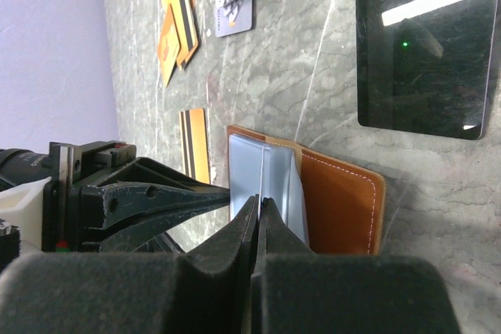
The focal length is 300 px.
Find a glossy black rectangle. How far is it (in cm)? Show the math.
Pixel: (424, 38)
Endpoints: (357, 69), (488, 69)
Span in the image = 488 − 357 = 131 px
Actual span ≈ 5.2 cm
Depth = focal length × actual span ÷ span in the image = 300 × 5.2 ÷ 131 = 11.9 cm
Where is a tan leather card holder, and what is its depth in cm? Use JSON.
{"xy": [342, 187], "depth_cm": 15.4}
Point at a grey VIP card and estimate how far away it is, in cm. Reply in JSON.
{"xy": [232, 19], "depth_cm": 22.2}
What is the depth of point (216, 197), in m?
0.232
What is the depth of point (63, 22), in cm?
62.1
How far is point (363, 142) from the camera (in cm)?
14.6
